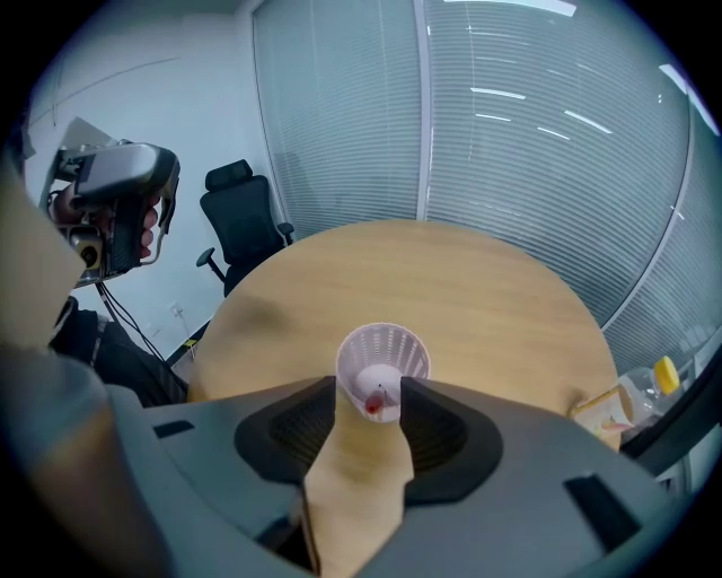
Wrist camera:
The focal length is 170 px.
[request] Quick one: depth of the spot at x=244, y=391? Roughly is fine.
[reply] 21 cm
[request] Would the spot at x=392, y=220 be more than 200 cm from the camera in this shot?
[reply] No
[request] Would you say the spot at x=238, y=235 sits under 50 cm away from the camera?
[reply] No
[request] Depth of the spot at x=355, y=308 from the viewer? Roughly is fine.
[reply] 33 cm
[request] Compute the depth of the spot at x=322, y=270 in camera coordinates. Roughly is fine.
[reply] 44 cm
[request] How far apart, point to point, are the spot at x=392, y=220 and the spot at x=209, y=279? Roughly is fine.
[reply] 152 cm
